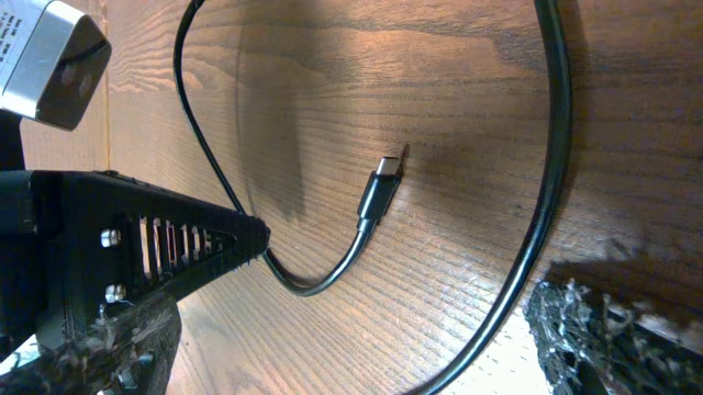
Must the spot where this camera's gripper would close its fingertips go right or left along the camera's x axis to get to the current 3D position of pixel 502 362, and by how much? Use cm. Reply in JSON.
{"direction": "right", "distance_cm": 4.6}

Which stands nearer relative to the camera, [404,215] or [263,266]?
[404,215]

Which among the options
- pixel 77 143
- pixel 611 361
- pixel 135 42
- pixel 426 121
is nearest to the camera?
pixel 611 361

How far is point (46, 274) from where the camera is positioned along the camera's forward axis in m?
0.120

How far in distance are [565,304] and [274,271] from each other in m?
0.152

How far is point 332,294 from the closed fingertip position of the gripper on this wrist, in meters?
0.073

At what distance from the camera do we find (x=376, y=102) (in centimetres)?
13.9

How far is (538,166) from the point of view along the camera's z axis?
95 mm

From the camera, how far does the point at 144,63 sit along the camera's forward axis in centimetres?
43.0

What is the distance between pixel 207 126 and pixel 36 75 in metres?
0.158

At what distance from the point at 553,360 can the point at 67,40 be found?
0.591ft

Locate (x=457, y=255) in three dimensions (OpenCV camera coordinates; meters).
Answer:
(0.035, 0.019, 0.115)

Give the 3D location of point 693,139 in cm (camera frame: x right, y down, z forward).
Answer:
(7.0, -1.1, 7.2)

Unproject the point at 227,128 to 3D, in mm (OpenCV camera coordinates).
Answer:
(-84, -47, 248)

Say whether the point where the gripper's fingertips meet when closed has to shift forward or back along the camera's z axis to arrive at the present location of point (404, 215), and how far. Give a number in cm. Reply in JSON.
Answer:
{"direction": "forward", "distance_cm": 3.6}

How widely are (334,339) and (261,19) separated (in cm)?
17.9

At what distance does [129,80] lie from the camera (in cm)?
50.5

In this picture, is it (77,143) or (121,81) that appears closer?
(121,81)

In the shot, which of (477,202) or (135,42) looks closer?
(477,202)

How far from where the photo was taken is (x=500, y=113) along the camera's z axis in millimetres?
102

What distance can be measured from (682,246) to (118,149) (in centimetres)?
71.2

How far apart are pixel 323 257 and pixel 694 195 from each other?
13.1 cm

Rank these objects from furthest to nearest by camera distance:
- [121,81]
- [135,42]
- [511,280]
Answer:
1. [121,81]
2. [135,42]
3. [511,280]

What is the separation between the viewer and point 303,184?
7.07 inches

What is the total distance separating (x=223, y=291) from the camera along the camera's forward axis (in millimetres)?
270

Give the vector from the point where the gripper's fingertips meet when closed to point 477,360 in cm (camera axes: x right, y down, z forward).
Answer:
(4.1, 1.7, 1.7)

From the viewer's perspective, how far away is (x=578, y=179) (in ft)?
0.289
